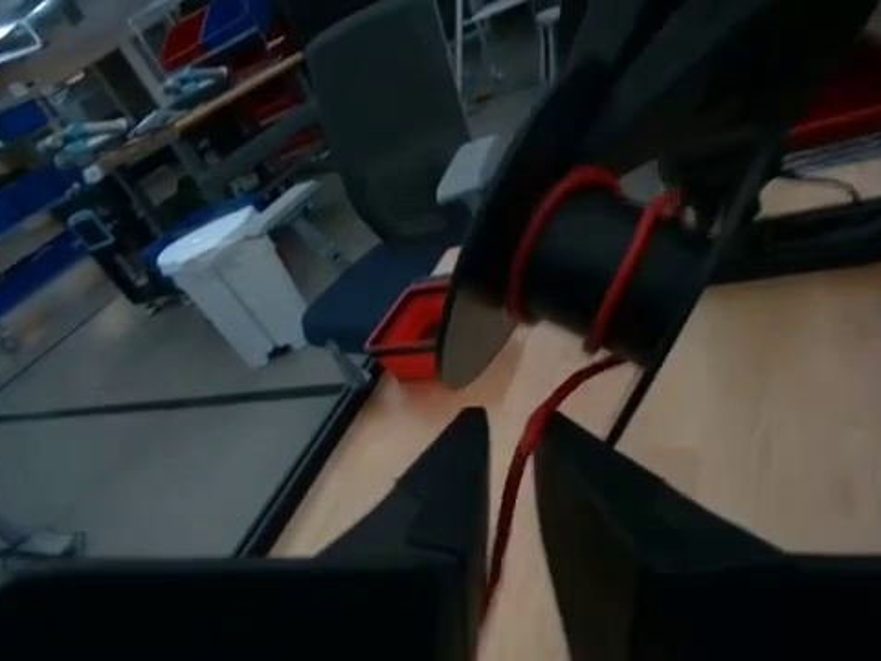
In the eye-in-hand camera, the up/down gap between the gripper's aim and the spool at pixel (606,257) is 3.4 cm up.
Centering the tool tip on the spool at pixel (606,257) calls for a sideways translation of 1.4 cm to the right.
From the lens, the spool at pixel (606,257) is about 9.8 cm away.
